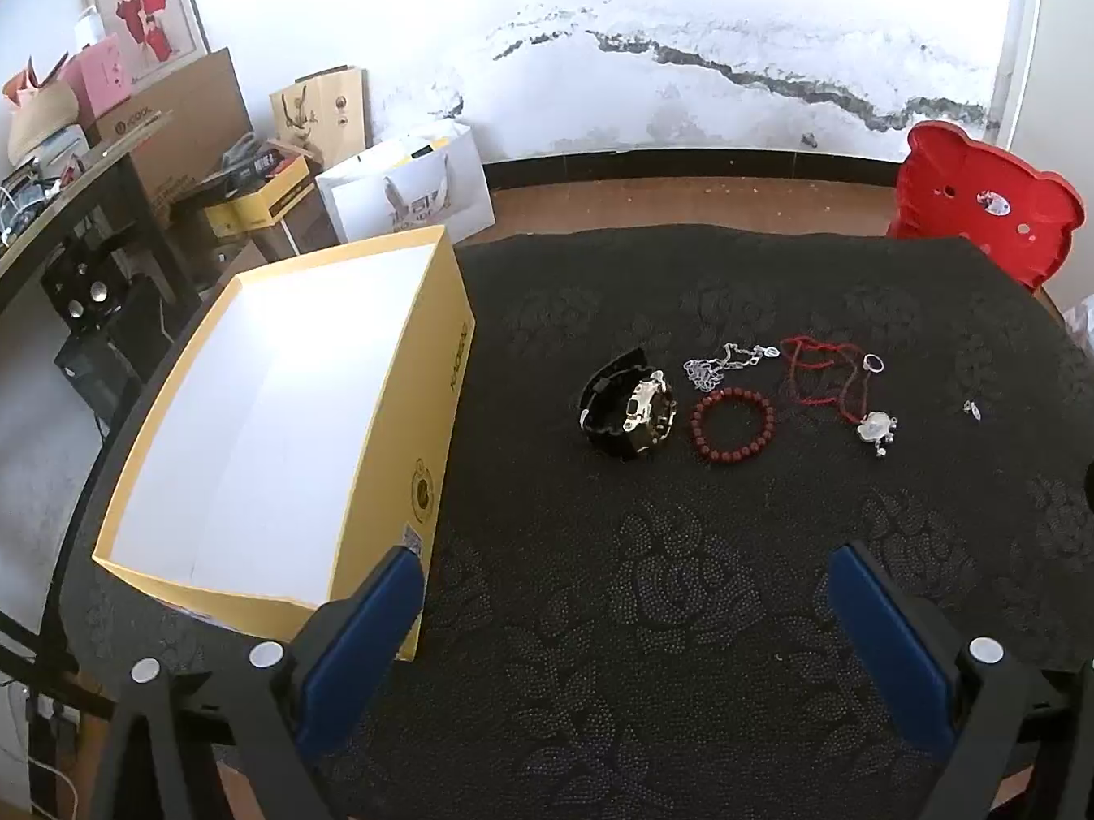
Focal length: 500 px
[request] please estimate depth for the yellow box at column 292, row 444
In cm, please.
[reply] Roughly 36.7 centimetres
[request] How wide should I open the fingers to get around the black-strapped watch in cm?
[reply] Roughly 6.5 centimetres
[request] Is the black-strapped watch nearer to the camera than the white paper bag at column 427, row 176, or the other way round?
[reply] The black-strapped watch
